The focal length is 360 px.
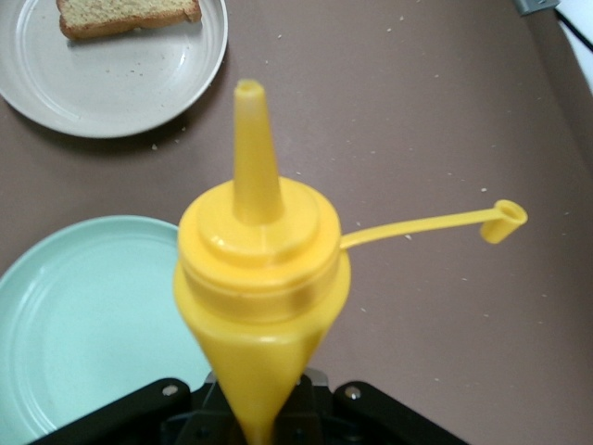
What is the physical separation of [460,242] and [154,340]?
27.5cm

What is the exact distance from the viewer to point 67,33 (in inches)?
11.71

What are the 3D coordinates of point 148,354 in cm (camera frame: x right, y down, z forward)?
(-11.8, 10.3, 28.0)

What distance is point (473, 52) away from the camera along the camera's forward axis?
13.85 inches

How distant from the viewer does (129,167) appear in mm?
303

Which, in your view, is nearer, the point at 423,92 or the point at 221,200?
the point at 221,200

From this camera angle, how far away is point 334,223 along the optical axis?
0.094 meters

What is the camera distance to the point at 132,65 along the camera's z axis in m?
0.312

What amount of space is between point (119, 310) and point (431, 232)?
0.272 meters

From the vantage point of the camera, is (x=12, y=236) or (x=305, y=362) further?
(x=12, y=236)

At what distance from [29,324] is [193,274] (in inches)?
10.64

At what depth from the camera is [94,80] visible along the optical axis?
1.006 feet

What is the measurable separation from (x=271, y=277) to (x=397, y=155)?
27.4cm

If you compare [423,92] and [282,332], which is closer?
[282,332]

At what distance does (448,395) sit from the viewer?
30.4cm

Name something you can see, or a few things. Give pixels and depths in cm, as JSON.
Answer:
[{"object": "beige plate", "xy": [121, 88], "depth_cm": 30.8}, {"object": "yellow squeeze bottle", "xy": [264, 278], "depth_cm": 8.4}, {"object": "mint-green plate", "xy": [84, 324], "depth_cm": 27.8}]

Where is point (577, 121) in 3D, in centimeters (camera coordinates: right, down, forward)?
(27.7, -10.1, 35.3)

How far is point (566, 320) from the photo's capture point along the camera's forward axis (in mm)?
324
